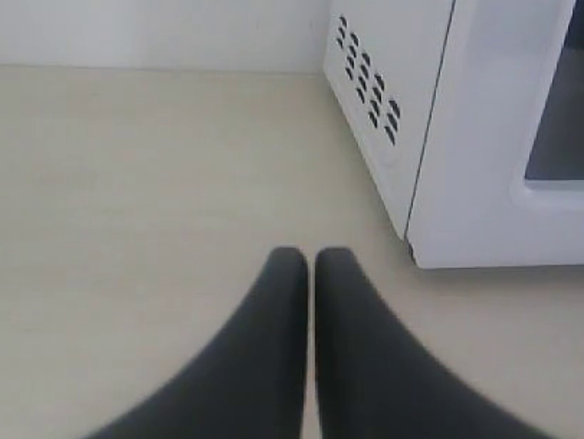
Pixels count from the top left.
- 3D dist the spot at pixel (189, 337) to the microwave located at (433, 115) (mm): 176
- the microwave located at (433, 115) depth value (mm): 381
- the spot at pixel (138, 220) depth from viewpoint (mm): 461
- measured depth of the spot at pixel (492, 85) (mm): 351
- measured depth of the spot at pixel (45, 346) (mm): 373
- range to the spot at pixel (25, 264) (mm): 419
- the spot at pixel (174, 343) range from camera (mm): 381
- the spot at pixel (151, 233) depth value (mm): 453
